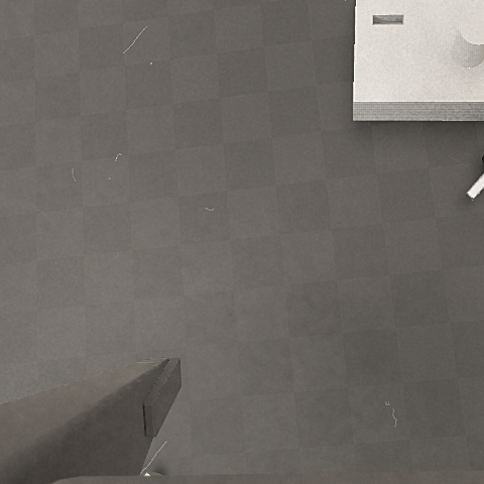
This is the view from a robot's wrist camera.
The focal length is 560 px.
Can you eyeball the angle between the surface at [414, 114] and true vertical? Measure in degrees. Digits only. 0
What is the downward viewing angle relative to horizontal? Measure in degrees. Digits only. 75
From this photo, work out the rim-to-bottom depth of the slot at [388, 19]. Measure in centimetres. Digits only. 0.6
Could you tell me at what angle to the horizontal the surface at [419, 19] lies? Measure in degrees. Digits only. 0
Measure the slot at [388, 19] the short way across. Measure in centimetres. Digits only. 0.5
